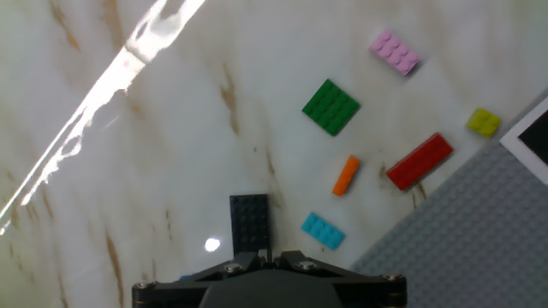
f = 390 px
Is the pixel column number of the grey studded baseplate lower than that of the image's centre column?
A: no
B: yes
A
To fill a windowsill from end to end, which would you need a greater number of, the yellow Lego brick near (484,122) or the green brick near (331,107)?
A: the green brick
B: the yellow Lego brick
B
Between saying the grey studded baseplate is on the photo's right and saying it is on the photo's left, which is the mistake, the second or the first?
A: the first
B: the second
B
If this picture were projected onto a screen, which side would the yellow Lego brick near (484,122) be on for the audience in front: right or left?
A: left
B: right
B
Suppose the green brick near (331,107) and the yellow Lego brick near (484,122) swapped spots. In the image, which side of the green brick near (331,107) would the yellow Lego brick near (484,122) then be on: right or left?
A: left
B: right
A
